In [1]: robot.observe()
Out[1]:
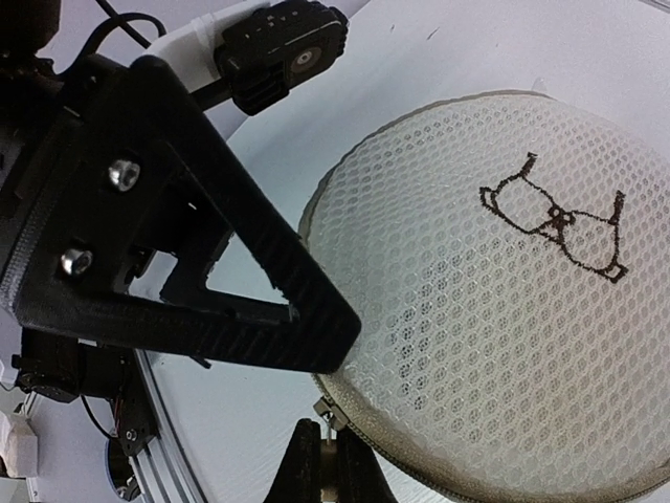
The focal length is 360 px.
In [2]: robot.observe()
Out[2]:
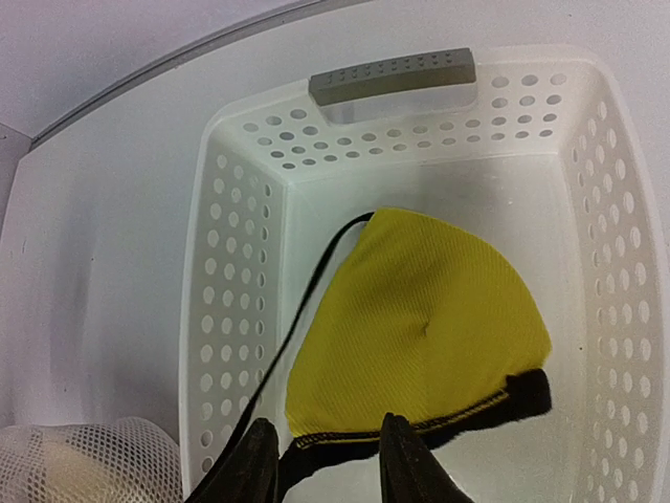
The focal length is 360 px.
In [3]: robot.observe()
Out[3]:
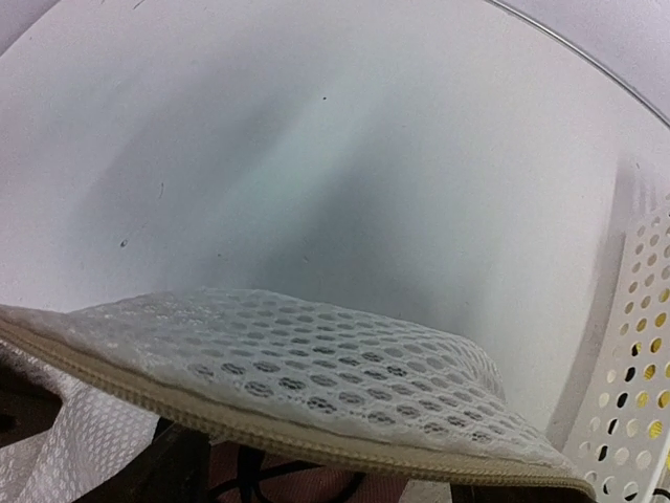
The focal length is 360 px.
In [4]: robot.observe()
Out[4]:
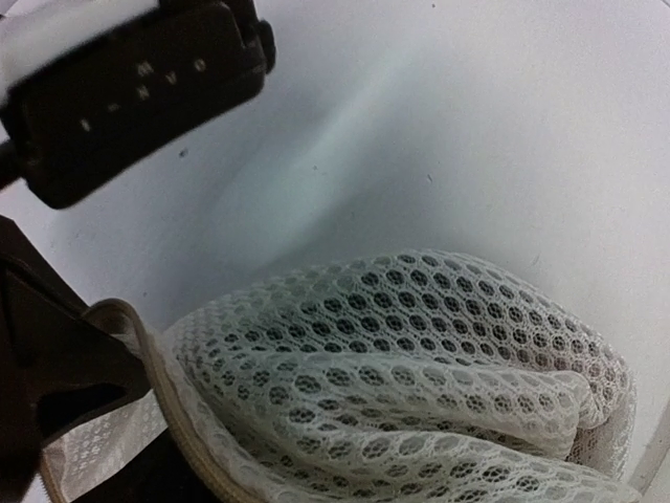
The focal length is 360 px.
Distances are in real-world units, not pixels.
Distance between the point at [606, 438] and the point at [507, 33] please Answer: Somewhere around 20.5 cm.
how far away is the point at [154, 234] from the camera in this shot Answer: Looks like 14.4 cm.
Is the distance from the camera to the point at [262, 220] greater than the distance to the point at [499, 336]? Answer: yes
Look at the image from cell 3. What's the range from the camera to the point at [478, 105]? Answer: Roughly 22.9 cm.
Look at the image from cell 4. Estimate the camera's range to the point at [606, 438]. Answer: Around 9.9 cm.
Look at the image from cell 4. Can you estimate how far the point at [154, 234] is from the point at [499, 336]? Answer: That's roughly 14.4 cm.
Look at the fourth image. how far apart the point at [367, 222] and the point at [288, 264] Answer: That's roughly 3.5 cm.
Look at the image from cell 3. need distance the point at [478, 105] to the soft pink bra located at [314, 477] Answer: Roughly 25.6 cm in a straight line.
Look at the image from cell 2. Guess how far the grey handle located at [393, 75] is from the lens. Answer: It's roughly 14.8 cm from the lens.
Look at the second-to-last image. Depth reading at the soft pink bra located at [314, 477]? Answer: Its depth is about 15.2 cm.
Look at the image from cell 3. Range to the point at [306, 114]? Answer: Around 21.9 cm.
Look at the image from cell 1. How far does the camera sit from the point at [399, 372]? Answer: Approximately 7.8 cm.
